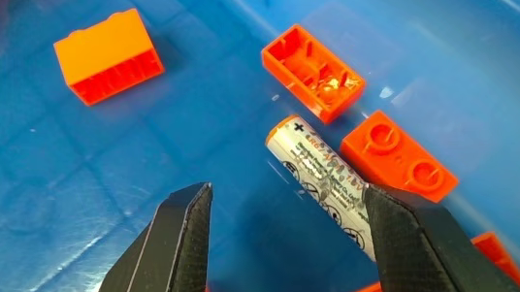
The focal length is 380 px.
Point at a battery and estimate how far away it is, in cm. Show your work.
Pixel: (322, 184)
Edge pixels: (317, 201), (352, 168)
Apparent size = sqrt((352 - 317)^2 + (201 - 168)^2) = 48 px
Physical size ≈ 1.5 cm
Depth = focal length * physical size / apparent size = 380 * 1.5 / 48 = 11.9 cm
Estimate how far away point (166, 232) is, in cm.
7.4
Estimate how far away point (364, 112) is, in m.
0.14
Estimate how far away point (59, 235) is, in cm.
13.5
